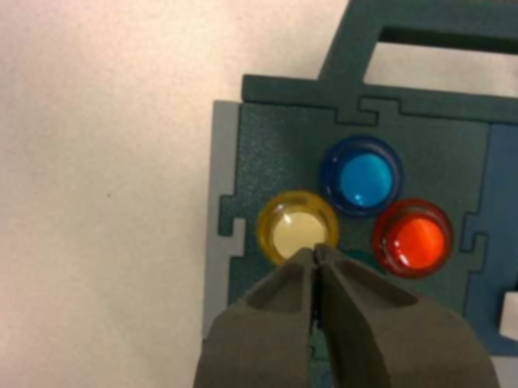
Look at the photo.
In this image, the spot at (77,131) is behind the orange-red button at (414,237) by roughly 94 millimeters.
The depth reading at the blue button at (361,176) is 158 millimeters.
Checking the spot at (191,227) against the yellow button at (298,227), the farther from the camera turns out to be the spot at (191,227).
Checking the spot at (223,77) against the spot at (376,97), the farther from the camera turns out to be the spot at (223,77).
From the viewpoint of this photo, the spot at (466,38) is 159 millimeters away.
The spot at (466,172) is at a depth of 163 millimeters.
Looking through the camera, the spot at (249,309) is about 87 millimeters away.
